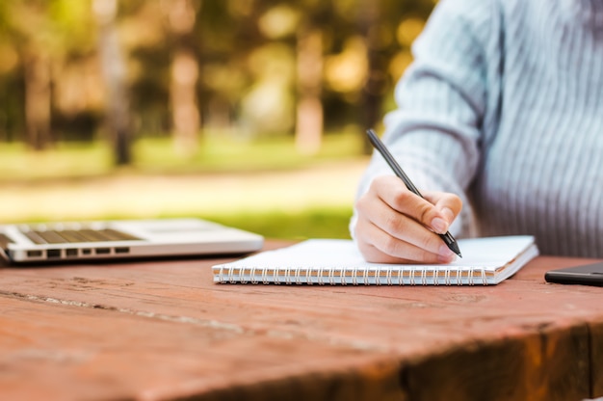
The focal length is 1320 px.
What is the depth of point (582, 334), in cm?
79.3
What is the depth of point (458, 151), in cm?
132.0
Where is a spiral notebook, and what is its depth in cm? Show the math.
Location: (359, 273)
Endpoints: (215, 270), (536, 255)
Size in pixels = √((536 − 215)² + (270 − 255)²) = 321 px
Real size ≈ 23.6 cm
Depth = focal length × real size ÷ size in pixels = 1320 × 23.6 ÷ 321 = 97.0 cm
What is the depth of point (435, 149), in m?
1.30
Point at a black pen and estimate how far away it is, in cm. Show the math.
Location: (407, 183)
Endpoints: (368, 130), (461, 256)
Size in pixels = √((461 − 368)² + (256 − 130)²) = 157 px
Real size ≈ 12.6 cm
Depth = focal length × real size ÷ size in pixels = 1320 × 12.6 ÷ 157 = 105.9 cm
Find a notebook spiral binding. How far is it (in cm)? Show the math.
Location: (353, 277)
Endpoints: (217, 277), (486, 277)
Size in pixels = 486 − 217 = 269 px
Real size ≈ 19.4 cm
Depth = focal length × real size ÷ size in pixels = 1320 × 19.4 ÷ 269 = 95.2 cm
